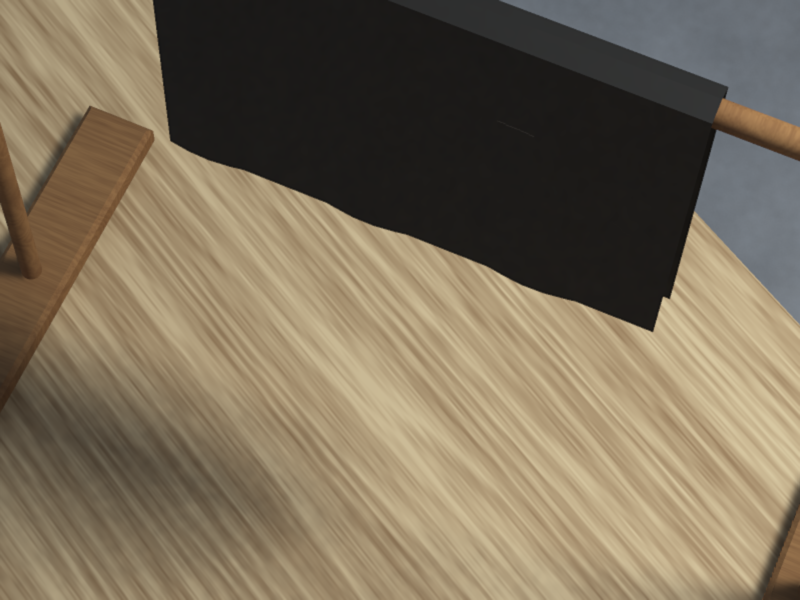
Question: Given pixel (602,142) and pixel (39,191), return the one closer to the camera. Tell me briefly.
Answer: That's pixel (602,142).

Question: Given pixel (264,106) and pixel (219,177), return the one closer to the camera. Tell me briefly.
Answer: That's pixel (264,106).

Question: Given pixel (633,74) and pixel (95,193), return the one closer to the camera. Tell me briefly.
Answer: That's pixel (633,74).

Question: Could you estimate how far pixel (106,189) is from the camera? Tell me briefly.
Answer: Pixel (106,189) sits about 931 mm away.

Question: Between pixel (602,142) and pixel (264,106), how far is it? Tell me briefly.
Answer: roughly 118 mm

Question: Any idea how far pixel (219,177) is from pixel (633,74)? Tell me briefly.
Answer: Around 376 mm, point to point.

